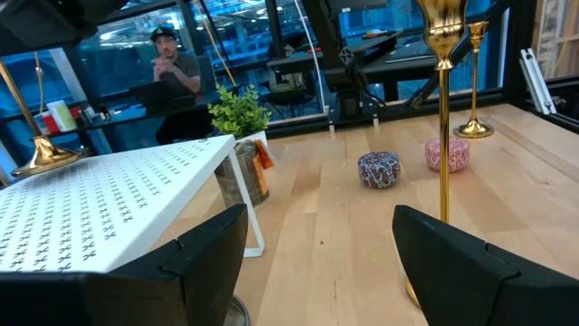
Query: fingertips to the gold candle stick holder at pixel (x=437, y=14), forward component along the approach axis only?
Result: 116 millimetres.
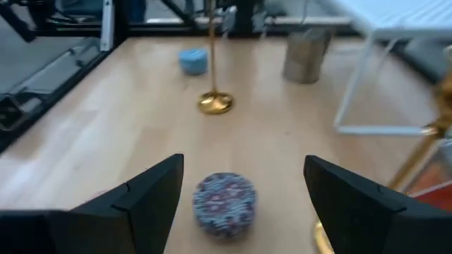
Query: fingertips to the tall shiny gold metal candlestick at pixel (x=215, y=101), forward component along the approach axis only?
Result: 287 millimetres.
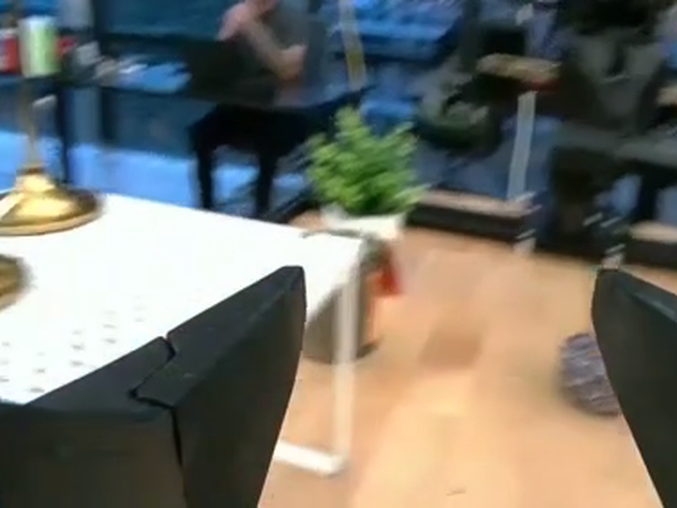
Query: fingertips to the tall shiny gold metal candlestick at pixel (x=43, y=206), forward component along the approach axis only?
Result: 196 millimetres.
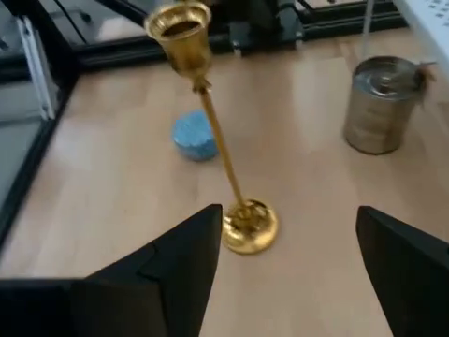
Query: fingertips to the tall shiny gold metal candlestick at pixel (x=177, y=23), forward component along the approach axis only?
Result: 66 millimetres.
